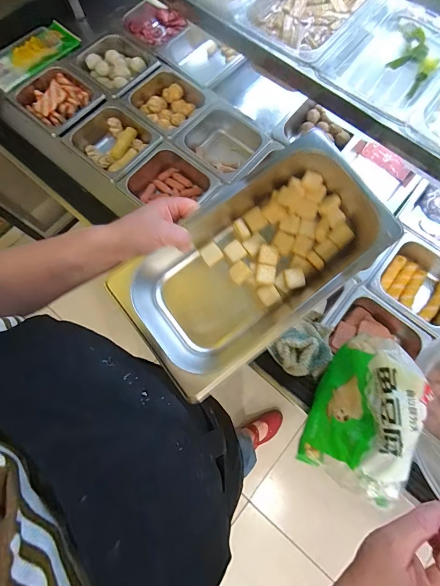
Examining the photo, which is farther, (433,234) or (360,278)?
(433,234)

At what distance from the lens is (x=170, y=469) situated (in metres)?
0.289

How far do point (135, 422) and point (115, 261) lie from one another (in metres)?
0.172

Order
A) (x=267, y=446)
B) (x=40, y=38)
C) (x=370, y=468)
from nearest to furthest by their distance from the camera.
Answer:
(x=370, y=468)
(x=40, y=38)
(x=267, y=446)

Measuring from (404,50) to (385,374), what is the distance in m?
0.634

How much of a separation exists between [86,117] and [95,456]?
0.783m

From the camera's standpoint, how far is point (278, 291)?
0.426 m

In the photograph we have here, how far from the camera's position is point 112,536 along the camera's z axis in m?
0.225

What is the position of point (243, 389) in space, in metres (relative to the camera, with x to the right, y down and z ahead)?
(0.108, 0.396, 1.415)

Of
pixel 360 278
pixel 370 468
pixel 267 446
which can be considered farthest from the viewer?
pixel 267 446

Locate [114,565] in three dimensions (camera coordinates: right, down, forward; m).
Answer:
(-0.059, 0.157, 0.216)

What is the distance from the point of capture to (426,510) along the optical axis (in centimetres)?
28.6

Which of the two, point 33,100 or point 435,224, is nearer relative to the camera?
point 435,224

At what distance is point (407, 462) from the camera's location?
0.404 metres

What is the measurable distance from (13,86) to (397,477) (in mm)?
1093

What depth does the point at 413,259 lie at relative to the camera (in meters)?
0.691

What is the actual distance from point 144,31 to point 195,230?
870mm

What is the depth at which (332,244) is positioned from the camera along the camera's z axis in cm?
42.2

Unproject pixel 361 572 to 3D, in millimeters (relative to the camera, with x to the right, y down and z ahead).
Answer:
(121, 233, 288)

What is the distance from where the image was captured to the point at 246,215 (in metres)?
0.433

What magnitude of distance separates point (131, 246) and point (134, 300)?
60mm

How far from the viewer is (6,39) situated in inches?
32.38

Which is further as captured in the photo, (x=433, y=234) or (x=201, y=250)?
(x=433, y=234)
